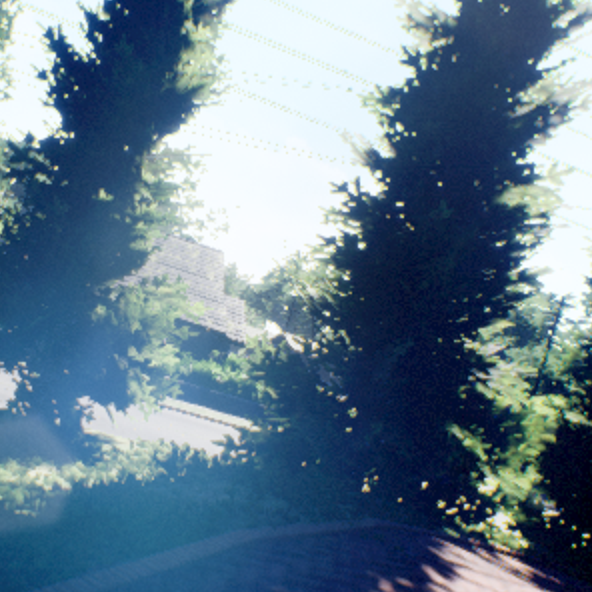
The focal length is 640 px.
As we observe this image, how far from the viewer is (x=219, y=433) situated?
2215 centimetres

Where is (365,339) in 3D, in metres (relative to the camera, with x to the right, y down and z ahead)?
(1.03, 0.74, 11.12)

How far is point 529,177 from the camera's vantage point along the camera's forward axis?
1092 cm

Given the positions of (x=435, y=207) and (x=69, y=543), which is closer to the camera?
(x=69, y=543)

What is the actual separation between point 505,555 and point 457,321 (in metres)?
3.91

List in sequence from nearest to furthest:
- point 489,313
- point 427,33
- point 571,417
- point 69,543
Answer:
1. point 69,543
2. point 489,313
3. point 427,33
4. point 571,417

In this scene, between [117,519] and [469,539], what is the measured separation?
19.3ft

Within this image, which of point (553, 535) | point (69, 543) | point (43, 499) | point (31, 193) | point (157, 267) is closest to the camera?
point (69, 543)

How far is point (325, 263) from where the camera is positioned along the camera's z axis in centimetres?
1151

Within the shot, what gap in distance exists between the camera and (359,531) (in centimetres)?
717

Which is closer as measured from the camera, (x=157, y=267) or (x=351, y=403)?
(x=351, y=403)

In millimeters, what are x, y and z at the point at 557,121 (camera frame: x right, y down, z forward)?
(4128, -2867, 11805)

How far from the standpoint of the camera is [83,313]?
8.95 metres

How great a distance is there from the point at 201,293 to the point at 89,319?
23.8 meters

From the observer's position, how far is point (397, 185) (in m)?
11.8

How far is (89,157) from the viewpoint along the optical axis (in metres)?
9.49

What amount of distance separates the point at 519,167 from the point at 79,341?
7314 mm

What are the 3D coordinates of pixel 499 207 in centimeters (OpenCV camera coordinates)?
(315, -142, 1141)

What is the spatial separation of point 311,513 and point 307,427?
342cm

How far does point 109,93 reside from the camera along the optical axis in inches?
361

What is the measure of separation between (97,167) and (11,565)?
645 centimetres

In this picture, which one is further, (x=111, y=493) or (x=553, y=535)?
(x=553, y=535)

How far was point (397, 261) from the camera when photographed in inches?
437
